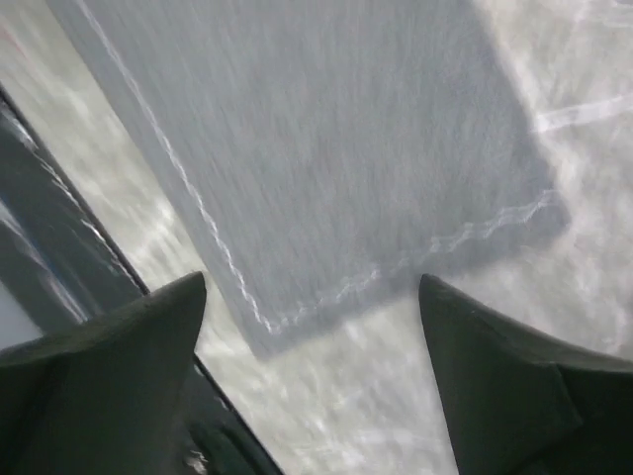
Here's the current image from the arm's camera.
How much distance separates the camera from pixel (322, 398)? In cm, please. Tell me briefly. Seen from the camera, pixel (322, 398) lies at a depth of 31.3 cm.
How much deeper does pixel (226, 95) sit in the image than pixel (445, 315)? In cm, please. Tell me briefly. Subtracting the depth of pixel (445, 315) from that of pixel (226, 95) gives 15.6 cm.
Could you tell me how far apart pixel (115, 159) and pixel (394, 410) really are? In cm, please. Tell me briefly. distance from pixel (115, 159) to pixel (394, 410) is roughly 29.3 cm
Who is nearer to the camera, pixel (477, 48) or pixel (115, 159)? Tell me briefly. Of the two, pixel (477, 48) and pixel (115, 159), the one nearest the camera is pixel (477, 48).
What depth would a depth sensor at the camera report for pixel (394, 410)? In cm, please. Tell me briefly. Pixel (394, 410) lies at roughly 30.3 cm from the camera.
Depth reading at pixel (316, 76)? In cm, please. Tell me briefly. The camera sees pixel (316, 76) at a depth of 25.7 cm.
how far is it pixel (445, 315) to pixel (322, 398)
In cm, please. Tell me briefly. The actual distance between pixel (445, 315) and pixel (322, 398) is close to 22.8 cm.
